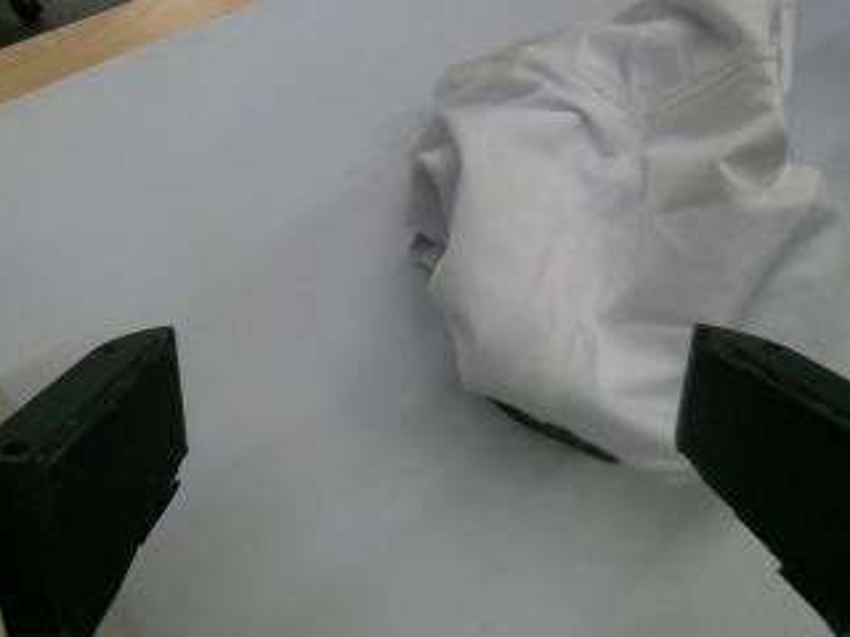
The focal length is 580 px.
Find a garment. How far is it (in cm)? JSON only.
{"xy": [628, 240], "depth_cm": 17.3}
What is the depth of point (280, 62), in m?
0.352
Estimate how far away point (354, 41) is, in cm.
36.5
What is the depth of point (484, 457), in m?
0.212
